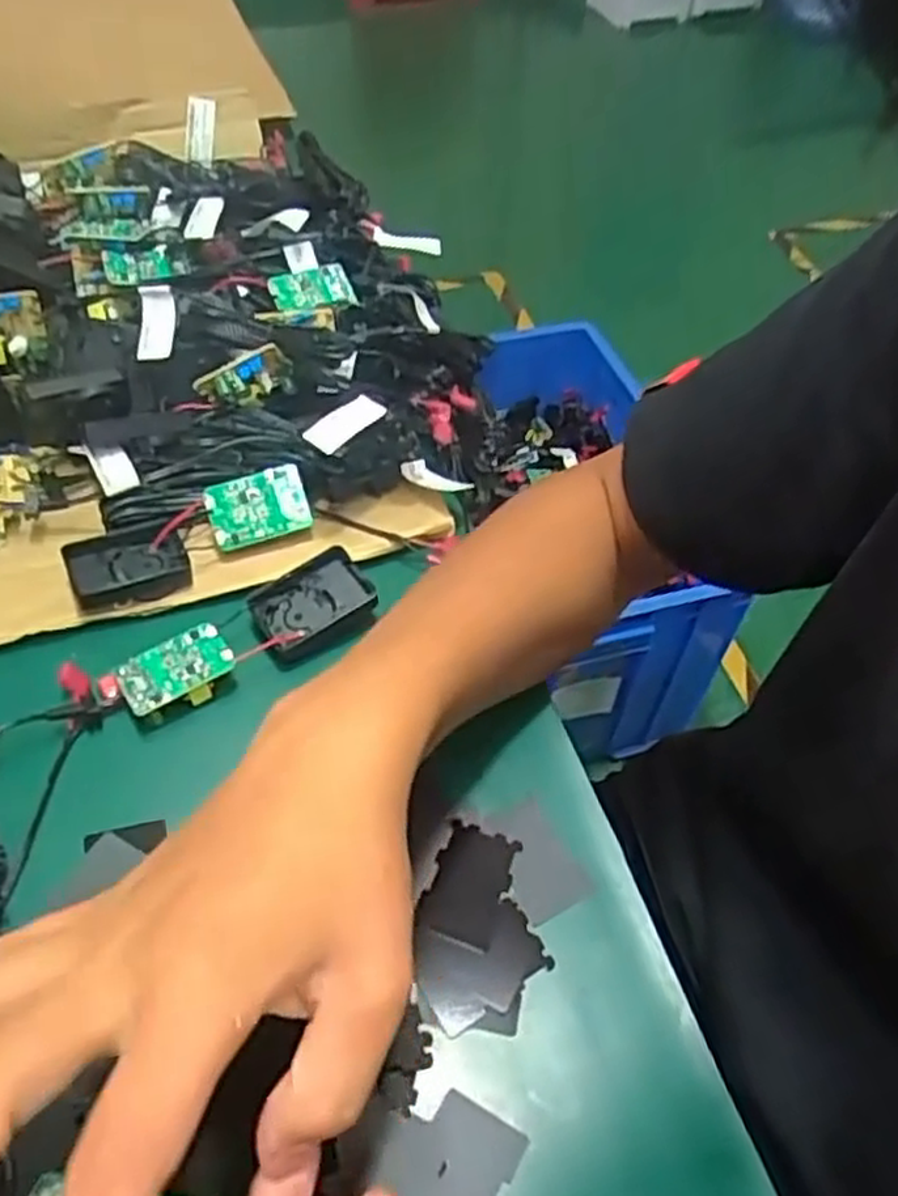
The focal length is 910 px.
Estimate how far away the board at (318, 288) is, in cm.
58.4
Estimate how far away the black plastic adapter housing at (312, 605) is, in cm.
47.2
